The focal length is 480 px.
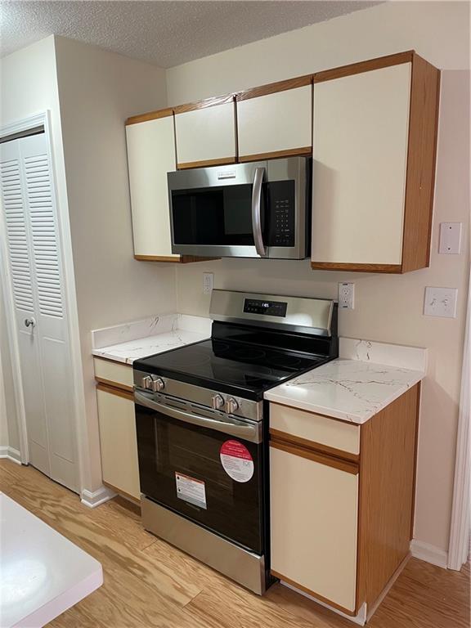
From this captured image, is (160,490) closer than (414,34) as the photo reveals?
No

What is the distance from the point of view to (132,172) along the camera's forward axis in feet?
8.64

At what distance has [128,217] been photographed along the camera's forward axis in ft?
8.86

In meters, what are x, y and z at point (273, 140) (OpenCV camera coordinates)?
(0.16, -0.73, 2.03)

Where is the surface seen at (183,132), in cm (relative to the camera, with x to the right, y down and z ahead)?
(-25, -88, 234)

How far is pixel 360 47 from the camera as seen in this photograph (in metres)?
2.03

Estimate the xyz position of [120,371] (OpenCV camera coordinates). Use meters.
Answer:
(-0.58, 0.29, 2.43)

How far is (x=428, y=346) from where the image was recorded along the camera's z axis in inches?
80.7

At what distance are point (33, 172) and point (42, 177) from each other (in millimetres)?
97

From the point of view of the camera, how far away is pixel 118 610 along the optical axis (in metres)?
1.96

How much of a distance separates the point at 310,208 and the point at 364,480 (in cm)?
107

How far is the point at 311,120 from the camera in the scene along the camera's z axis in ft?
6.27

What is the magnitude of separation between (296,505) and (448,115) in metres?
1.62

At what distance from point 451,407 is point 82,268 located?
6.13 feet

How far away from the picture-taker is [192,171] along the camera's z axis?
7.37ft

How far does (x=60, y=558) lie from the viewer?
0.92m

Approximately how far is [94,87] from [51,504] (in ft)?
7.37

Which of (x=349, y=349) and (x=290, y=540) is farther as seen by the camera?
(x=349, y=349)

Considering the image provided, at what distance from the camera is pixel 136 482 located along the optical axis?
2482 millimetres

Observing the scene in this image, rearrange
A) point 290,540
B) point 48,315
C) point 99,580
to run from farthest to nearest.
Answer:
point 48,315
point 290,540
point 99,580

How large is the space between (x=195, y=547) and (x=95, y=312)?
1267 millimetres

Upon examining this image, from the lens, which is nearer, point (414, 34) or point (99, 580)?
point (99, 580)

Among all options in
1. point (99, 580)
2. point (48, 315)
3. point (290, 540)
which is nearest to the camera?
point (99, 580)
